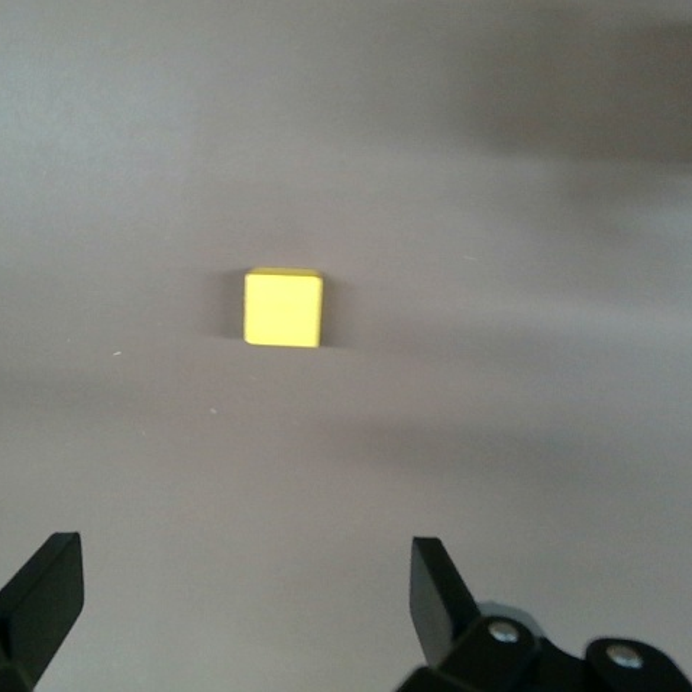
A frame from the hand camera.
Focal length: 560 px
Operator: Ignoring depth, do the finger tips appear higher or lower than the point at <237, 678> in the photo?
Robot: higher
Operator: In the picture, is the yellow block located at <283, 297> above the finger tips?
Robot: yes
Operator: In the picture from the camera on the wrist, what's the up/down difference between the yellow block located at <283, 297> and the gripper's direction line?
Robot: 2.7 inches up
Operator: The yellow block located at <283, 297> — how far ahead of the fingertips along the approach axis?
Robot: 9.0 inches
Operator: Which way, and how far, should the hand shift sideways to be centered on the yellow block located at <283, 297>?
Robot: 0.4 inches to the right
